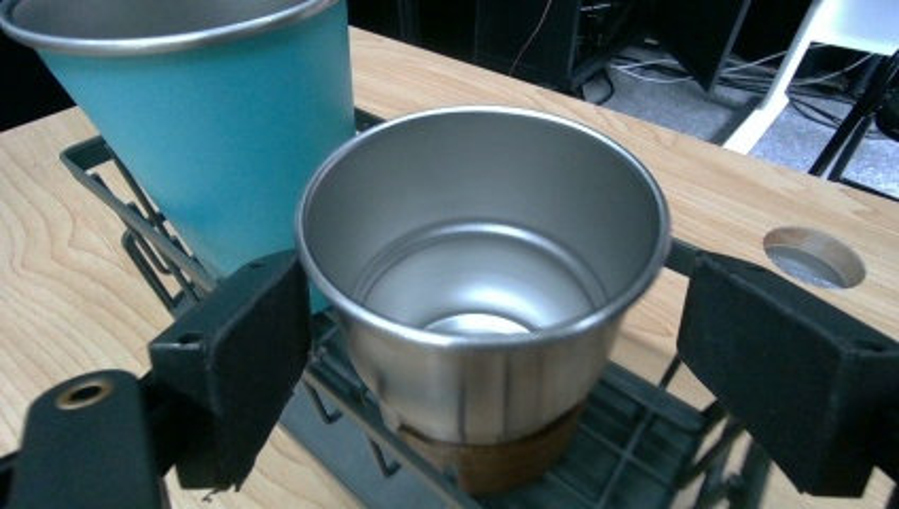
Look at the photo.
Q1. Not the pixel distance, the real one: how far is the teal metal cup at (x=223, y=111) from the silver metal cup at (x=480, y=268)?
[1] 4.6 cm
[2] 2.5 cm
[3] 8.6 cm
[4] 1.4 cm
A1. [3]

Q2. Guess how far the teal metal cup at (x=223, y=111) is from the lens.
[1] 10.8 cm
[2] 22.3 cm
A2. [1]

